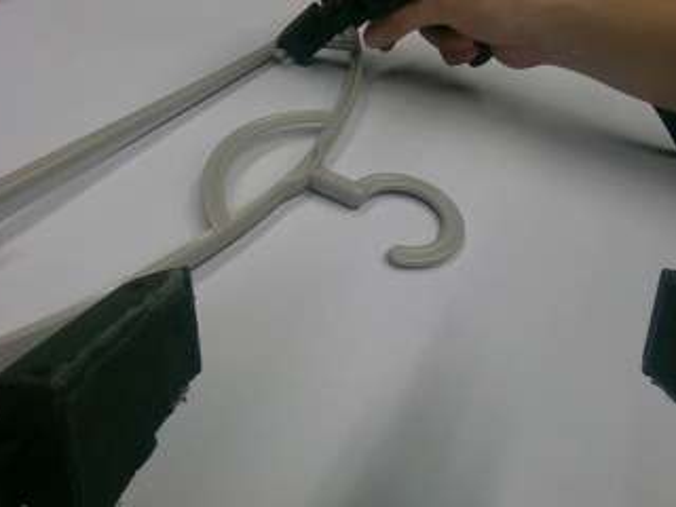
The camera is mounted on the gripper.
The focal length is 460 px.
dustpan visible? No
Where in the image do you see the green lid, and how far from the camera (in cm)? Not found
Where in the image do you see the hook, and how far from the camera (in cm)? <453, 224>, 23.9 cm
